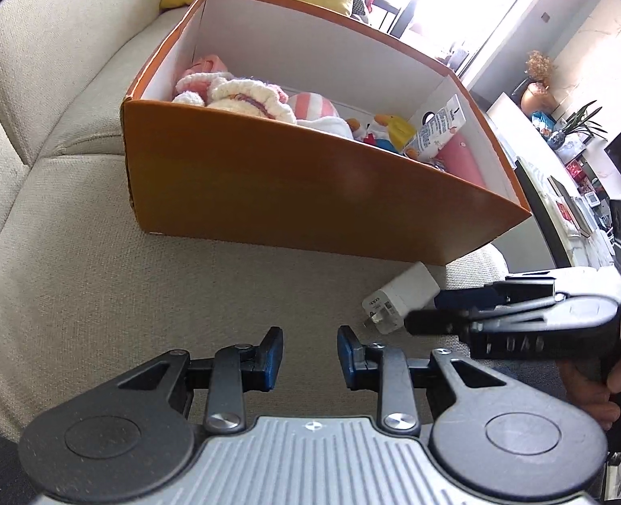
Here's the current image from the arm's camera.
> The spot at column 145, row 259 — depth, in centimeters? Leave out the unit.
17.9
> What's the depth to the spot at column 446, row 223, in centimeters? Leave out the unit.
20.6
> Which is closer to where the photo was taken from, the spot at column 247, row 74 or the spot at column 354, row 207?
spot at column 354, row 207
